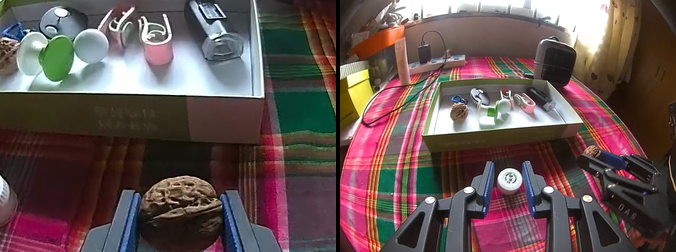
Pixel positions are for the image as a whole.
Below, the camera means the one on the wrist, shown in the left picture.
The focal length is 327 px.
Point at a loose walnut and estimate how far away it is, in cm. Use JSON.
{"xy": [180, 214], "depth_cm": 10.3}
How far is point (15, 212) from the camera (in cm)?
16.0
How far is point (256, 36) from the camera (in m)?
0.191
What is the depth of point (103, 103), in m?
0.168
